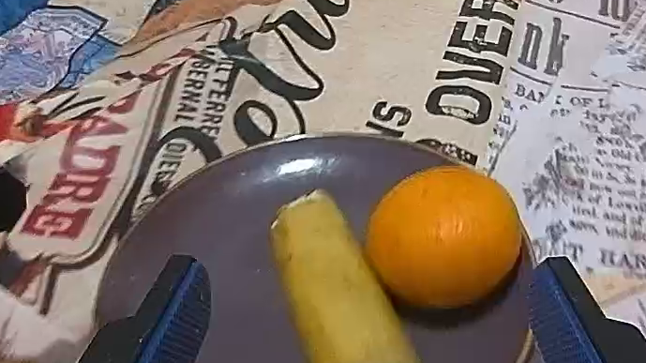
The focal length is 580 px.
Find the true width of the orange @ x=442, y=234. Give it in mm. 59 millimeters
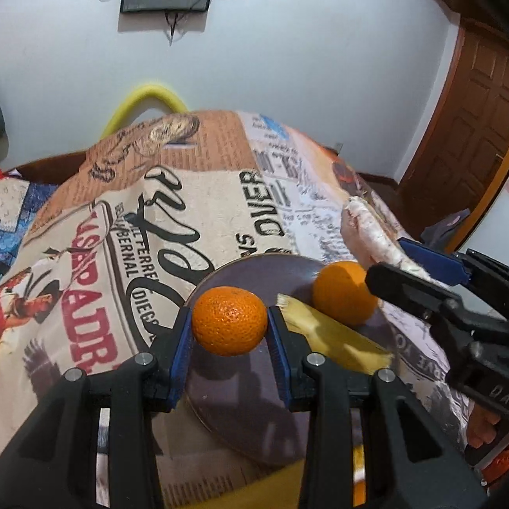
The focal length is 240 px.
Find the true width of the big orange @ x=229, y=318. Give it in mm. 34 millimeters
